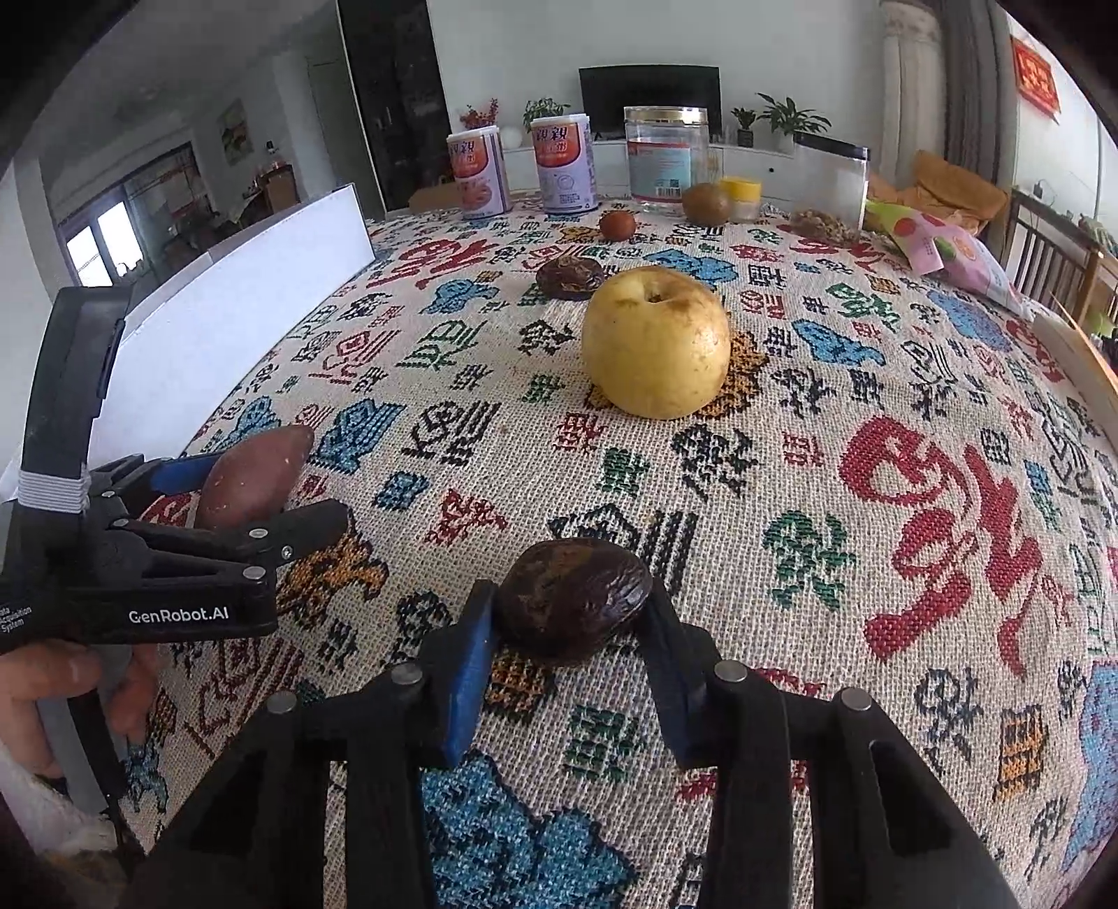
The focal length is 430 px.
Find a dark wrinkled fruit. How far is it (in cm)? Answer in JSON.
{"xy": [574, 595], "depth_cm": 10.1}
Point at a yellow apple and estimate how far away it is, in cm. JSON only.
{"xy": [657, 343], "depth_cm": 14.7}
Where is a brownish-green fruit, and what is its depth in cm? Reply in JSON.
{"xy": [706, 205], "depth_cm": 33.3}
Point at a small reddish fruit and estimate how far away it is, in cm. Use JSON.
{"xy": [617, 226], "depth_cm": 32.3}
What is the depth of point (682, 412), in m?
0.167
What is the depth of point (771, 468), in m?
0.155
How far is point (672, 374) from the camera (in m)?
0.151
